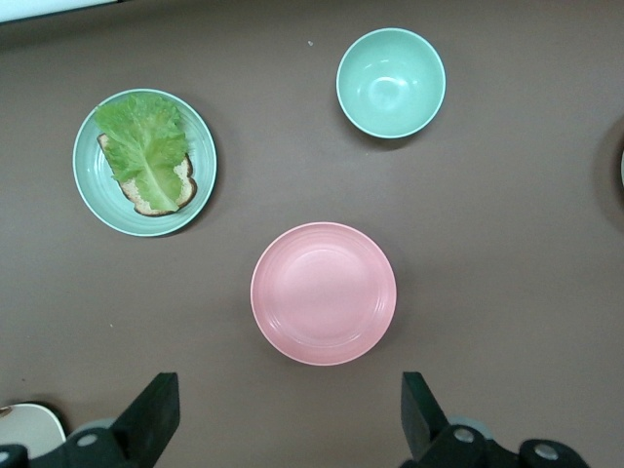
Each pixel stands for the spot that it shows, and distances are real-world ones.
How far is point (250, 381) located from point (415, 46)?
50.8 centimetres

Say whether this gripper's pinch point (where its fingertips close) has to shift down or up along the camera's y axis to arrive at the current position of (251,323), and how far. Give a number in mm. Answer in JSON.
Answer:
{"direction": "down", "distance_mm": 60}

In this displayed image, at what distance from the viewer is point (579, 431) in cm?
53.1

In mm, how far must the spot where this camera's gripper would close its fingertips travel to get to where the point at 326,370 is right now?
400

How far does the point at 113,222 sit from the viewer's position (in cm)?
52.3

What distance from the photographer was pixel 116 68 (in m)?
0.527

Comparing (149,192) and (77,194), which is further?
(77,194)

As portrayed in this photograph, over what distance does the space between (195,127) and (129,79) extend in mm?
121

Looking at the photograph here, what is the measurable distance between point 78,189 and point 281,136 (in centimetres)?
28.7

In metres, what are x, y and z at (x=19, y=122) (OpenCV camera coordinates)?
(-0.424, -0.166, 0.537)

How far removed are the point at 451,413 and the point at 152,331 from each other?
44.8 cm

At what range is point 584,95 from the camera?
50.4 cm

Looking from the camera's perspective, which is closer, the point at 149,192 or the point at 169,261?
the point at 149,192

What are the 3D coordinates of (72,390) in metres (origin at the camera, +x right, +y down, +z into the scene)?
(-0.361, 0.227, 0.558)

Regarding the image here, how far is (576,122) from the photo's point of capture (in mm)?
506

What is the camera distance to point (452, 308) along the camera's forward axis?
0.529m

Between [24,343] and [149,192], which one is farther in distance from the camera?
[24,343]

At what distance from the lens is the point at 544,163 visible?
0.511 m

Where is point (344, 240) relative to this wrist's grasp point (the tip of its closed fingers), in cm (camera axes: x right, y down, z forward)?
(5.1, -5.9, 35.5)

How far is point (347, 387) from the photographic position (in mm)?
542

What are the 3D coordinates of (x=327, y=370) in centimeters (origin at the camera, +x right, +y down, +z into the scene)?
(1.7, 18.9, 54.2)

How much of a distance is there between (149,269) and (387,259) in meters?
0.337

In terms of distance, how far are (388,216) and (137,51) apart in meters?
0.420

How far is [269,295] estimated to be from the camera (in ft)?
1.739

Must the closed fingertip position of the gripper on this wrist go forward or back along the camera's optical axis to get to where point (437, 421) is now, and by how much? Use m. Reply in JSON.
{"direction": "back", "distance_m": 0.050}
